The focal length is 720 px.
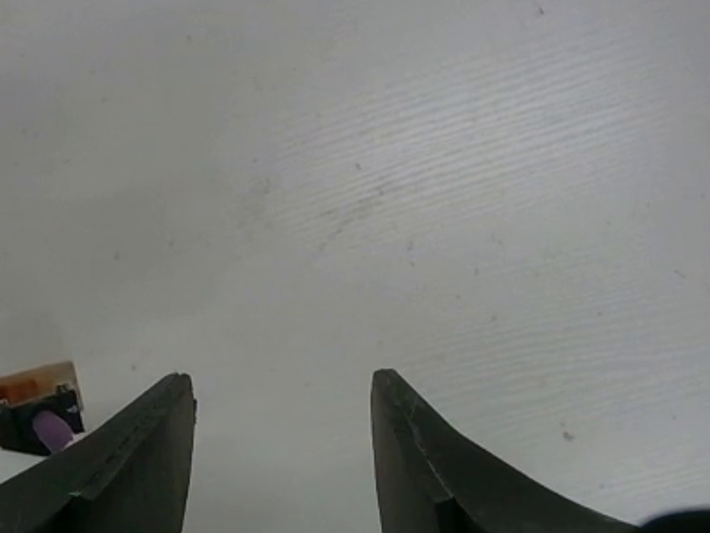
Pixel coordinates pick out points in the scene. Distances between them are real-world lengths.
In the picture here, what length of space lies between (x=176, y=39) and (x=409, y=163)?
0.493ft

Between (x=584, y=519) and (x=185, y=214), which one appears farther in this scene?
(x=185, y=214)

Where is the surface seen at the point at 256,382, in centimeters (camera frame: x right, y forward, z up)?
(-5.5, 39.6, -6.4)

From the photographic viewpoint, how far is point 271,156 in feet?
1.317

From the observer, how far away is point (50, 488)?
3.29 inches

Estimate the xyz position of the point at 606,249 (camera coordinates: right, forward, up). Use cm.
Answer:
(13.2, 39.0, 0.9)

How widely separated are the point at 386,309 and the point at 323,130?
0.104 metres

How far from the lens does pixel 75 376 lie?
1.312 ft

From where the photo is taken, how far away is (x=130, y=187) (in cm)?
40.5

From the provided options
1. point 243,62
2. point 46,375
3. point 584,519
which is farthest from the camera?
point 243,62

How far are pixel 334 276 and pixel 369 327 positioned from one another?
3.4 centimetres

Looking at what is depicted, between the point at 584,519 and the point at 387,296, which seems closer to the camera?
the point at 584,519

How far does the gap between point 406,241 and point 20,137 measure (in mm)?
231

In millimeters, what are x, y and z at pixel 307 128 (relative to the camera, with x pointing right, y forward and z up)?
(-27, 401, 76)

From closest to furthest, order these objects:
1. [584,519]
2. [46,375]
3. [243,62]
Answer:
[584,519] → [46,375] → [243,62]

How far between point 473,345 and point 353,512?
0.366 ft

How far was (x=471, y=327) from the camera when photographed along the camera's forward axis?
0.392 m

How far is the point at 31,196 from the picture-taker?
1.336 ft

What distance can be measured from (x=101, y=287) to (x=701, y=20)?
0.355 meters

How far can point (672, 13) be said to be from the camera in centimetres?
39.5

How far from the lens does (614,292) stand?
38.9 centimetres

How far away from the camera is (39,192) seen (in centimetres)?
40.7
